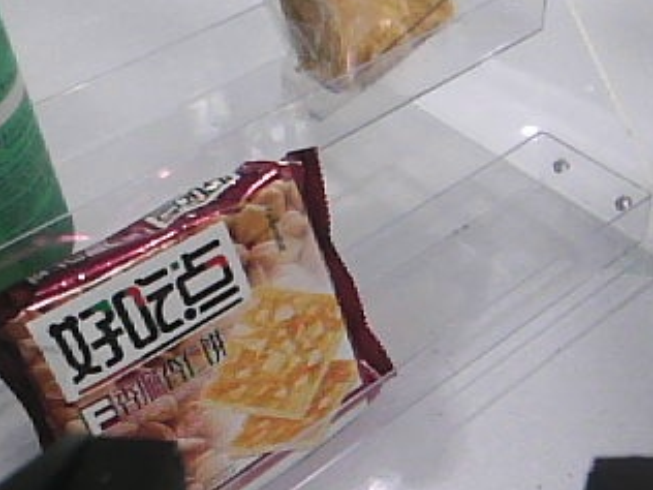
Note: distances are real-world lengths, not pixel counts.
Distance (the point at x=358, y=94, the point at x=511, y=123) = 0.186 m
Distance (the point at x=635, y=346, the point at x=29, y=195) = 0.282 m
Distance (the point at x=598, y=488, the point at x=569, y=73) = 0.580 m
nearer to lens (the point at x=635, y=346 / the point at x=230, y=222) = the point at x=230, y=222
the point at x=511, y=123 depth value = 0.618 m
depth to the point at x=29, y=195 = 0.377 m
